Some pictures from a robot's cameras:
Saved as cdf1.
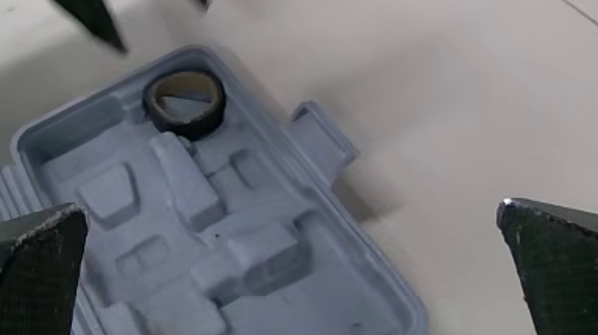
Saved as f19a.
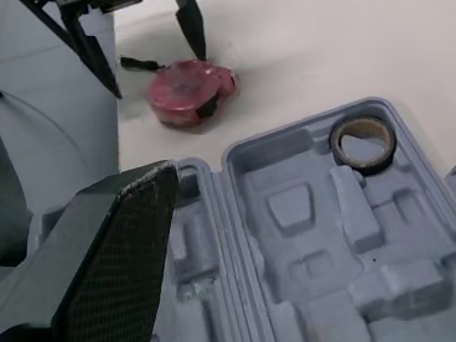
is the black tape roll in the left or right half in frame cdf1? left
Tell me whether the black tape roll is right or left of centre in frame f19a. right
